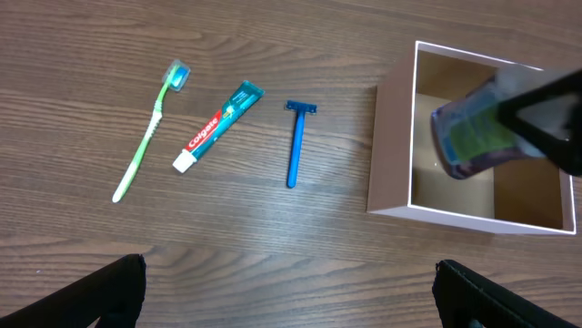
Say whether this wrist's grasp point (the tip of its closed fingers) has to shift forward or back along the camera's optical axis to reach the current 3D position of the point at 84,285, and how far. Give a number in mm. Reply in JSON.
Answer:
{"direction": "back", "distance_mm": 25}

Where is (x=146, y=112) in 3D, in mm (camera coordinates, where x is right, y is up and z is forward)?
(-181, 65, 367)

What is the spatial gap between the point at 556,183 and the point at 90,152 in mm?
533

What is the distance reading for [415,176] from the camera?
398mm

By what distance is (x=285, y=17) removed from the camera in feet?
1.40

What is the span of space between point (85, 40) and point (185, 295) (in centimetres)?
34.4

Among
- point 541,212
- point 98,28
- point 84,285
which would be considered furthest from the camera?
point 98,28

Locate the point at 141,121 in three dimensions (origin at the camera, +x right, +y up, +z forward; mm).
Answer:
(-186, 53, 363)

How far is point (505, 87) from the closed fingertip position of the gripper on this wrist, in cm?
25.2

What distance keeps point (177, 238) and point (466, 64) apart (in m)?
0.40

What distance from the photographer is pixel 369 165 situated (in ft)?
1.29

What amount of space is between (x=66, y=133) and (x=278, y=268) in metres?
0.30

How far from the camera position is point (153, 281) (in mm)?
326

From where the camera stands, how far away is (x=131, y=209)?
0.34 m

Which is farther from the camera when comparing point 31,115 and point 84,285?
point 31,115

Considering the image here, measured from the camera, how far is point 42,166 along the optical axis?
336 mm

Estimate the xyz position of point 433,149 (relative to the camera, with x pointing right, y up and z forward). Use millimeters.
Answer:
(197, 21, 411)

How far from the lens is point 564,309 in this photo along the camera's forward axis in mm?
389

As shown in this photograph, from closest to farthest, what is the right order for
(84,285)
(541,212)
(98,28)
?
(84,285)
(541,212)
(98,28)

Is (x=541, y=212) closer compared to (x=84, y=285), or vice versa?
(x=84, y=285)

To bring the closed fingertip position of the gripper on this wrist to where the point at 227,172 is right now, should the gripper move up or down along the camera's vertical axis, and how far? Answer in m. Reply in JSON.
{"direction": "up", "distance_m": 0.024}

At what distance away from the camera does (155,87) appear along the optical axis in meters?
0.38

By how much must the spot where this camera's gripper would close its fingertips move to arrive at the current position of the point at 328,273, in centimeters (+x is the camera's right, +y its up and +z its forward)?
(4.5, -9.7, 26.0)

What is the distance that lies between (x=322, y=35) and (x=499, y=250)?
386mm

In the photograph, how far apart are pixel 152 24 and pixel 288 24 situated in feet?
0.61

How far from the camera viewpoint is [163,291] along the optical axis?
1.068 ft

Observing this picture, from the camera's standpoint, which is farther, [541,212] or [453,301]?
[541,212]
